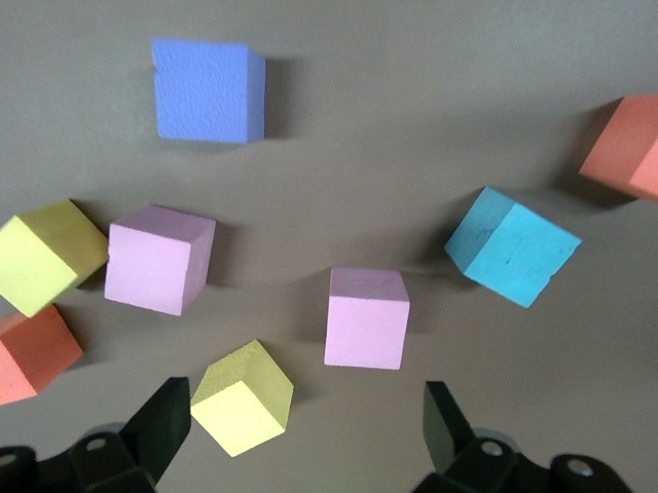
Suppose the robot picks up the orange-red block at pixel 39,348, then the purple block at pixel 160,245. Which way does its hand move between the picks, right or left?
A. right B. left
A
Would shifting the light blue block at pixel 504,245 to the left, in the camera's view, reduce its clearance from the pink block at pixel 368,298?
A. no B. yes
B
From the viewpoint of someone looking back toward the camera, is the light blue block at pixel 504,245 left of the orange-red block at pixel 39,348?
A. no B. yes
B
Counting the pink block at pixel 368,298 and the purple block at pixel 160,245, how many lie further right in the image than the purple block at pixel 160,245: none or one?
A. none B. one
B
